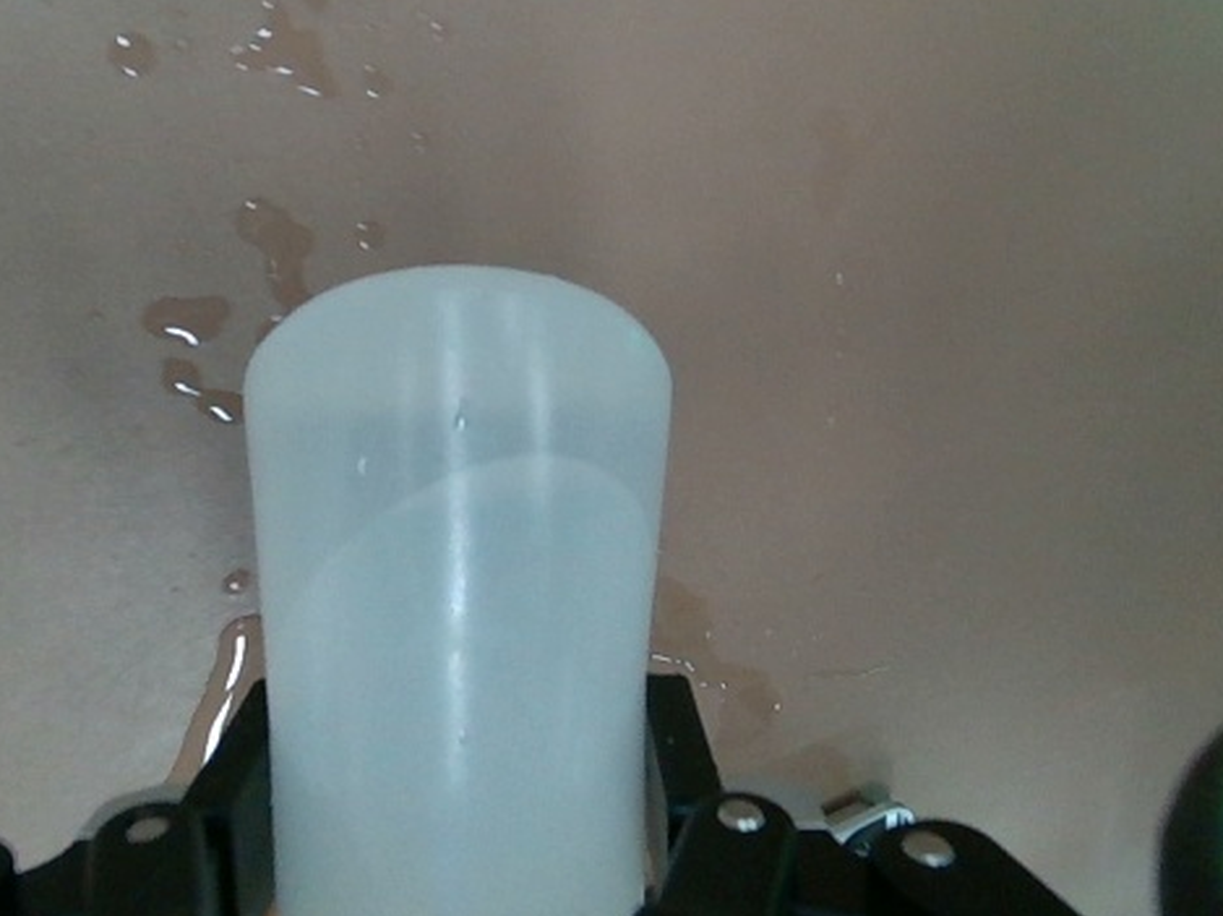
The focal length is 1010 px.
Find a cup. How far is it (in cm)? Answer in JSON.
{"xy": [460, 424], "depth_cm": 11.5}
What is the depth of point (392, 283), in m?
0.12
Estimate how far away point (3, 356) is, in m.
0.27
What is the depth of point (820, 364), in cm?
39.6
